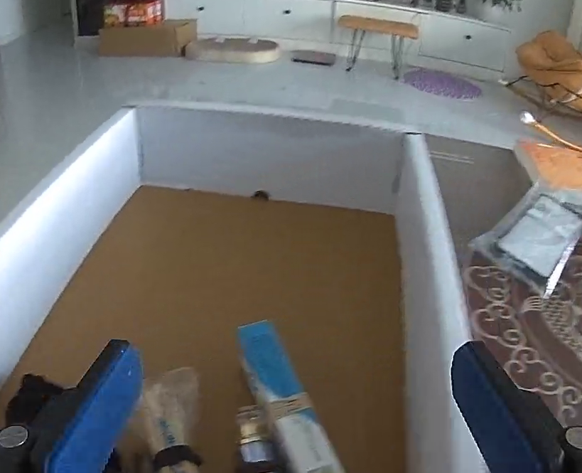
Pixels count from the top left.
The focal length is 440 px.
### What's the distance to the blue-and-white carton at (297, 439) from the camera position? I need it in millimetres. Just the number.
220

### I wonder if pixel (513, 213) is further away from the camera than pixel (156, 454).
Yes.

### Need the farther of pixel (185, 289) and pixel (398, 20) from the camera.
pixel (398, 20)

### Tell me the distance between the camera and pixel (418, 329). I need it in millimetres. Just the number.
292

### For this image, determine the depth of pixel (450, 131). I need it in millimetres. Just the number.
1936

### What's the camera's distance to pixel (539, 6)? I need it in millimetres. Just the number.
2350

